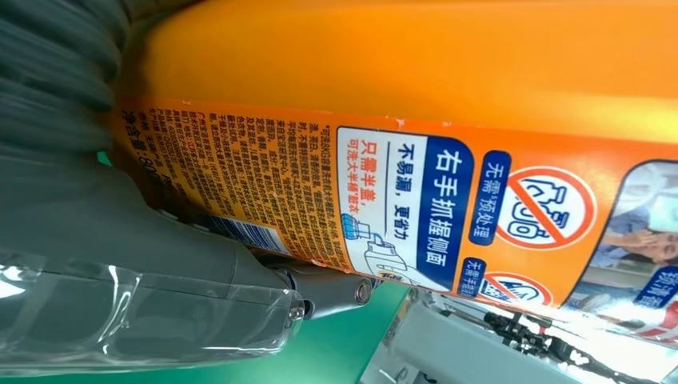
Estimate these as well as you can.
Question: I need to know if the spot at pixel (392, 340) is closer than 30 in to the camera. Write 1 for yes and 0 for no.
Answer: 0

